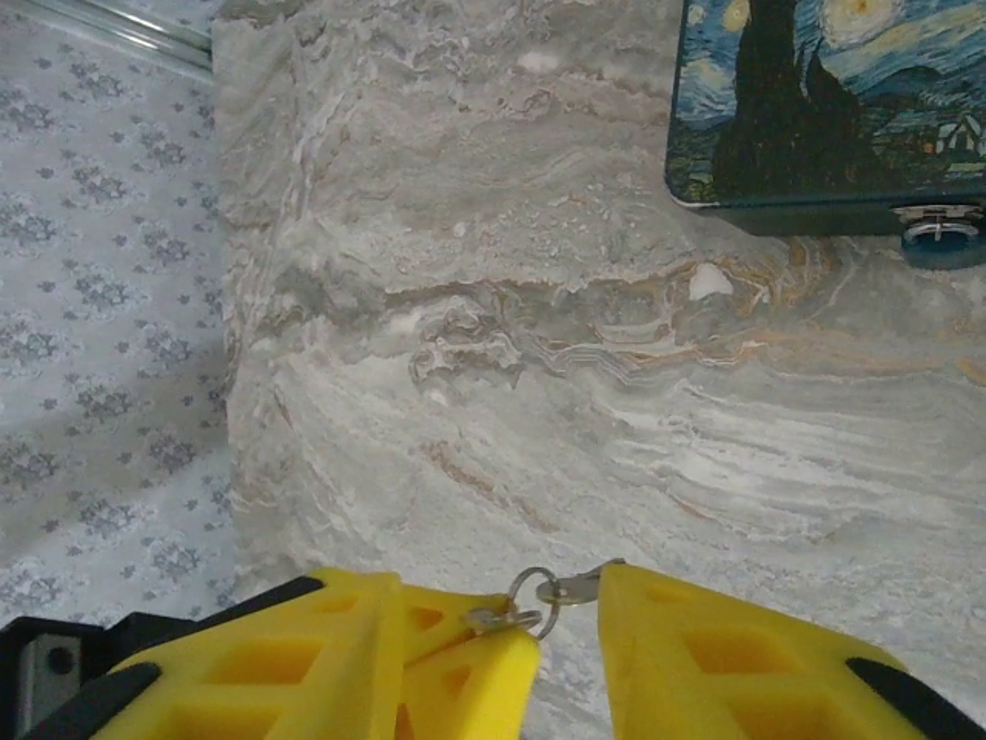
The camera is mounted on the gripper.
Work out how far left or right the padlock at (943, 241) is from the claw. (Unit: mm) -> right by 157
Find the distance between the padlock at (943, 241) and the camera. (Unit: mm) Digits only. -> 209
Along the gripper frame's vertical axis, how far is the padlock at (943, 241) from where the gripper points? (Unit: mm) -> up by 24
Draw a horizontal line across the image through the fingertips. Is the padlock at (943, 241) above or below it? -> above
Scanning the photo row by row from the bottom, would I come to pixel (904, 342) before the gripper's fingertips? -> no
